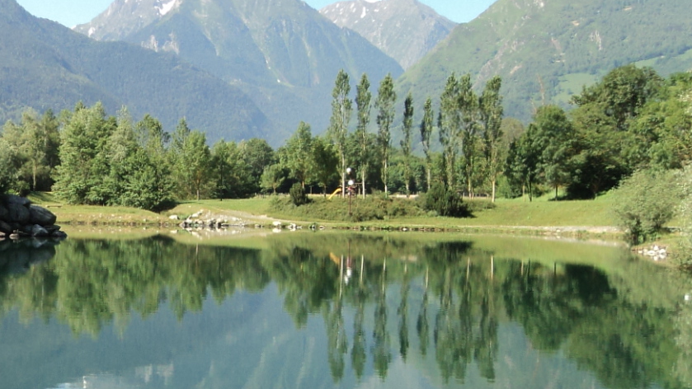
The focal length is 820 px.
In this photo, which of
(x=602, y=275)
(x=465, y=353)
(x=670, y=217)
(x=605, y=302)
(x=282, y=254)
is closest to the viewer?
(x=465, y=353)

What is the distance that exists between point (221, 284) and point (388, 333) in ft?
39.4

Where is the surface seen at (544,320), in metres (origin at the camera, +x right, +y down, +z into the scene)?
(5.88, 3.88, 26.98)

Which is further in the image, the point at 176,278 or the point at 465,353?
the point at 176,278

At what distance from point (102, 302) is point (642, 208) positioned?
4607cm

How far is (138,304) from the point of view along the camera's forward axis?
27384 mm

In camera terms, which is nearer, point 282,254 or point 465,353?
point 465,353

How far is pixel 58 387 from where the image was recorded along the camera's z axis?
15381 millimetres

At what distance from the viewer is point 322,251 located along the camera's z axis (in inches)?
2217

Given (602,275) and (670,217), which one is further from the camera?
(670,217)

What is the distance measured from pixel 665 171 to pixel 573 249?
512 inches

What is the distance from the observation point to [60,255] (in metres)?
46.5

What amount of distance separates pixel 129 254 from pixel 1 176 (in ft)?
60.4

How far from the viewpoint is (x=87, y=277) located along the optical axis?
34752mm

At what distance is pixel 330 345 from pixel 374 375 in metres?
3.59

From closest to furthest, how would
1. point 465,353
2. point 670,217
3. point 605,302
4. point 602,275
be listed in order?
point 465,353, point 605,302, point 602,275, point 670,217

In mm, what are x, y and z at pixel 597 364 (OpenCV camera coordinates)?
(5502, 3872, 20102)

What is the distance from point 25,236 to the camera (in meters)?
61.8

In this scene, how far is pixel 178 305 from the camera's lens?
27711mm

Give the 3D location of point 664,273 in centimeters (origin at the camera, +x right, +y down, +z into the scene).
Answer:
(1505, 390, 4415)

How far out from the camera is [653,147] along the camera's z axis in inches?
3234

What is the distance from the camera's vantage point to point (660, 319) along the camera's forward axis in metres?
27.4

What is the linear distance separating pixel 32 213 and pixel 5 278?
3241 centimetres
